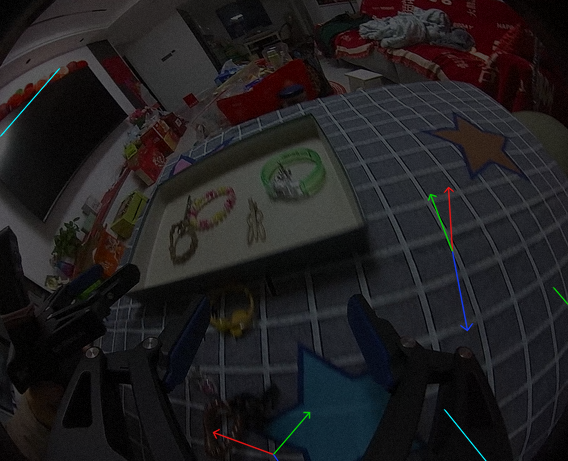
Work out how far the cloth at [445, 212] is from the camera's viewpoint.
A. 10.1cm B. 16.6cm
B
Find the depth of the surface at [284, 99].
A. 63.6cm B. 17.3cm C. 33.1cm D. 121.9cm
A
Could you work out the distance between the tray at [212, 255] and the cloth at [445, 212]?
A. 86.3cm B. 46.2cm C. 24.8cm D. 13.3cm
C
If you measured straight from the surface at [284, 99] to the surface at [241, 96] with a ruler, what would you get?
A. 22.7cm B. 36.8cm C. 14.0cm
C
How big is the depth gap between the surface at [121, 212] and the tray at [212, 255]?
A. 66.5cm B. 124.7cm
B
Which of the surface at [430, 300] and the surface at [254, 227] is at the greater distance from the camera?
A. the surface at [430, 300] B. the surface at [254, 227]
B
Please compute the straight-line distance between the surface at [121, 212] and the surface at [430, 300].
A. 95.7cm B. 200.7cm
B
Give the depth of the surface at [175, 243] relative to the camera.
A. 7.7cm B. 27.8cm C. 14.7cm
B
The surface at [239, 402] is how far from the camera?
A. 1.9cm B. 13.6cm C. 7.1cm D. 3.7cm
B
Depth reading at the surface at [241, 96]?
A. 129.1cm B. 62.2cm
B
